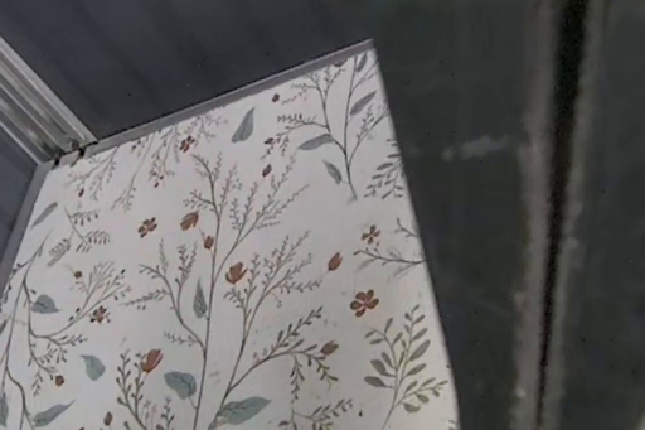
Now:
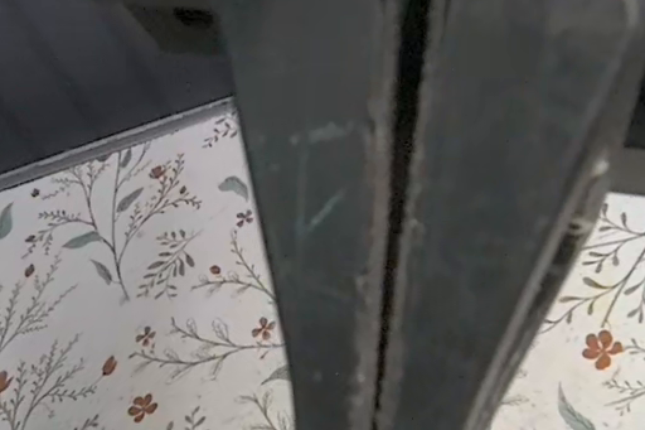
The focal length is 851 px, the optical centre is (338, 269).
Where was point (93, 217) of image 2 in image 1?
[327, 120]
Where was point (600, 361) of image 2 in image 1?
out of view
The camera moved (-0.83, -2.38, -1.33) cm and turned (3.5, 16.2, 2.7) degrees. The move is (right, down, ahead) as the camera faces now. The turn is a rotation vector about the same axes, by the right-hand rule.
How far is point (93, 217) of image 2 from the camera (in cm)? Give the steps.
In image 1: (327, 120)
Lens distortion: small, but non-square pixels can throw off triangulation
Estimated depth ≈ 58.1 cm
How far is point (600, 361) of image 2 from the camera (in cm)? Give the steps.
In image 1: out of view, so can't triangulate
Estimated depth ≈ 41.4 cm
